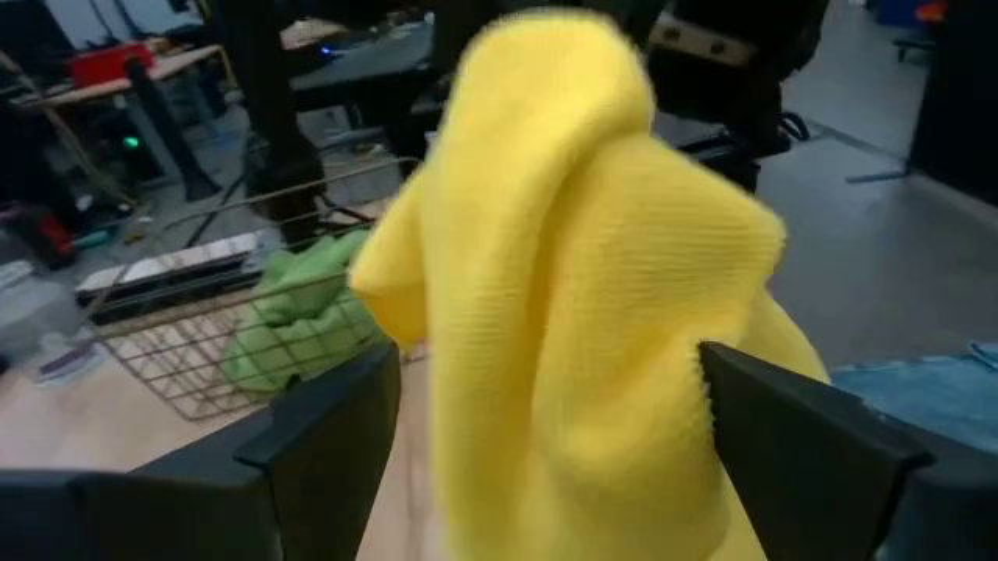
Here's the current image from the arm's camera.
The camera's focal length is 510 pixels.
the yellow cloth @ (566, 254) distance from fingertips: 2.6 centimetres
